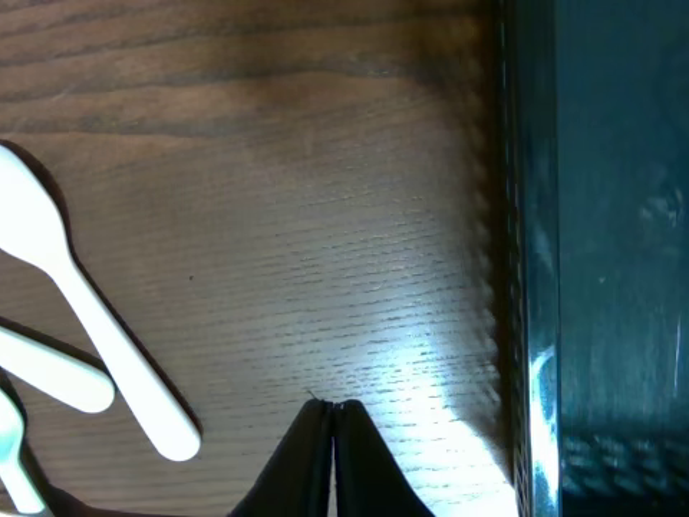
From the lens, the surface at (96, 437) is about 21.9 cm away.
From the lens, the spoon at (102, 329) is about 20.2 cm away.
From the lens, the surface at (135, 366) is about 20.6 cm away.
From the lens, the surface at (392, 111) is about 17.6 cm away.
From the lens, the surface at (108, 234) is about 19.3 cm away.
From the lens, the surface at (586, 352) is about 18.3 cm away.
